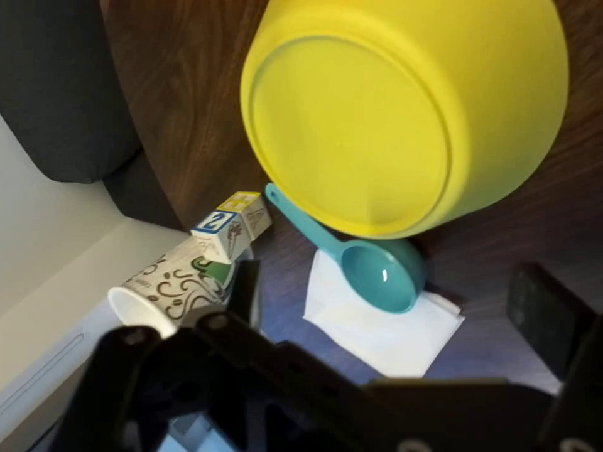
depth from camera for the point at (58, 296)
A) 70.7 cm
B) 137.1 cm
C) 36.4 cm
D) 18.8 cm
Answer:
B
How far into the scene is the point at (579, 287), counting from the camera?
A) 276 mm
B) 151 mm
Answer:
A
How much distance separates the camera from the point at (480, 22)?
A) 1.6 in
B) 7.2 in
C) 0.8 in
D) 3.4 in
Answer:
B
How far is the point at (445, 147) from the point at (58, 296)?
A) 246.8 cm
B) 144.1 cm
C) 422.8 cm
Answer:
B
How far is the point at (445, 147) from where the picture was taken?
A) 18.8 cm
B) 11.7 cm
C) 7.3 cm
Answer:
A
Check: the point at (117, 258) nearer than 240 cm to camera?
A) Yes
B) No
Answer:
A
